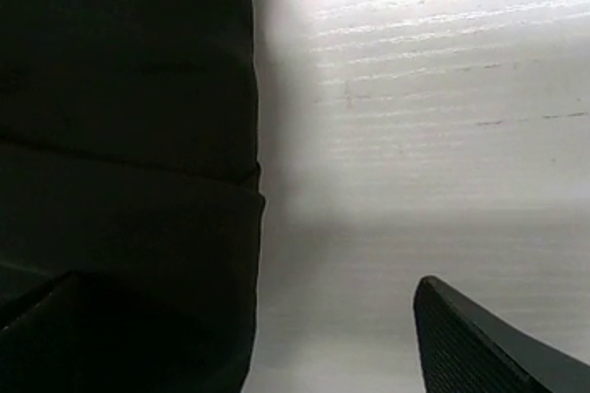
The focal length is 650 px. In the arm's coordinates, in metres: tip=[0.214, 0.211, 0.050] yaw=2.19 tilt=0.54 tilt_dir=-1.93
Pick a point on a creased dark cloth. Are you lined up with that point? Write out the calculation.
Creased dark cloth: at (2, 100)
Spot straight below the gripper: (297, 223)
Offset right in the picture ≈ -0.058 m
Offset up in the picture ≈ 0.039 m
Picture right, in the arm's axes = (cos(yaw), sin(yaw)) = (cos(2.19), sin(2.19)) = (-0.580, 0.814)
Picture up, in the arm's axes = (-sin(yaw), cos(yaw)) = (-0.814, -0.580)
Move = offset right × picture right + offset up × picture up = -0.058 × (-0.580, 0.814) + 0.039 × (-0.814, -0.580) = (0.002, -0.070) m
Target = tip + move = (0.214, 0.211) + (0.002, -0.070) = (0.216, 0.141) m
Length of the move = √(0.002² + (-0.070)²) = 0.070 m
Lined up (within 0.02 m)? 0.070 ≥ 0.02, so no
